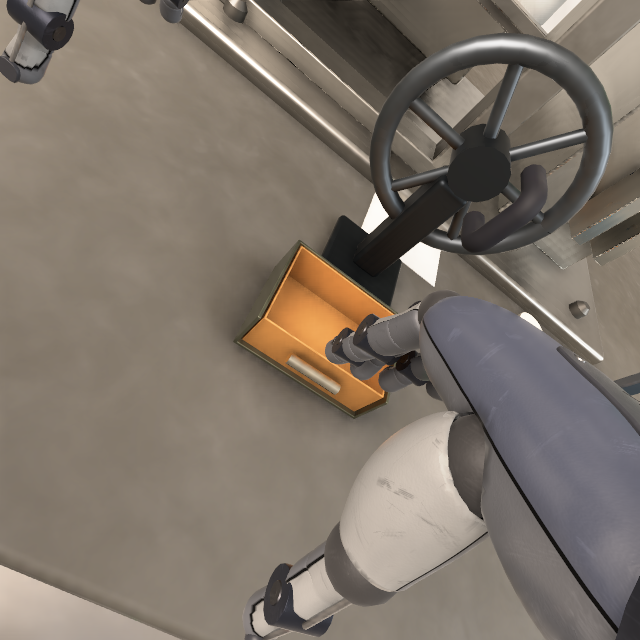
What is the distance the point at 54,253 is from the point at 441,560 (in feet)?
1.108

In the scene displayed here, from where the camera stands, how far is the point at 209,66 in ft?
1.742

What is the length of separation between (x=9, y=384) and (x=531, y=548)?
30.6 cm

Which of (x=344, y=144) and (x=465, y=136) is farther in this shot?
(x=344, y=144)

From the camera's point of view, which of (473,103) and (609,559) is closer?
(609,559)

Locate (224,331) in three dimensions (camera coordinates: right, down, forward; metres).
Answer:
(-0.083, 0.010, 0.376)

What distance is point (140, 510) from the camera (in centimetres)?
28.1

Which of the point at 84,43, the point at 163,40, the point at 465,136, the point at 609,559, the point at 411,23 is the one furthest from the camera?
the point at 411,23

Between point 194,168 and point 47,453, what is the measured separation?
0.297m

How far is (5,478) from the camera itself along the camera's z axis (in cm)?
25.1

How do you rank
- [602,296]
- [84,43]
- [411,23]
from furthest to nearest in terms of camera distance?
[602,296] > [411,23] > [84,43]

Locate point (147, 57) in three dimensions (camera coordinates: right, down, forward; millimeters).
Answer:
(-190, -290, 477)

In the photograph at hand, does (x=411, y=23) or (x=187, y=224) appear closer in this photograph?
(x=187, y=224)

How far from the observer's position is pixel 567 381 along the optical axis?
89mm

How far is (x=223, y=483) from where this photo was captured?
31.8 cm

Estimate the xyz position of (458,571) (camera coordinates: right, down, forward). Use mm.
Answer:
(128, 233, 399)

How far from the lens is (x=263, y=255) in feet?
1.446

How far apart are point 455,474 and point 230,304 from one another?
323mm

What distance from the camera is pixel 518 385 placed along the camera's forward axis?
0.090 m

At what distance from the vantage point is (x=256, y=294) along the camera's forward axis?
41.3 centimetres

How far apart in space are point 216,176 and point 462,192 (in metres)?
0.248

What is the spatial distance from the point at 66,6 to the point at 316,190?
1.243 feet

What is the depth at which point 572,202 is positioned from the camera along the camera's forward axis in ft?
1.239
